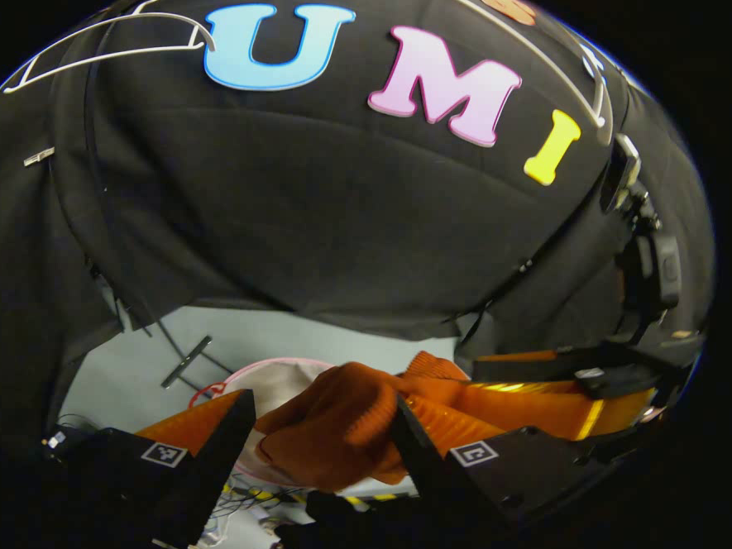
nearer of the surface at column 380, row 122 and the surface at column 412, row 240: the surface at column 380, row 122
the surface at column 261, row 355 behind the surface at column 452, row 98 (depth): 0.562m
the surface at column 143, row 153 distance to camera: 0.442m
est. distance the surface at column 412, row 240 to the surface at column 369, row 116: 0.428m
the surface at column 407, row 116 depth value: 0.510m
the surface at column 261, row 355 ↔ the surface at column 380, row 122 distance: 1.061m
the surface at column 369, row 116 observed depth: 0.506m
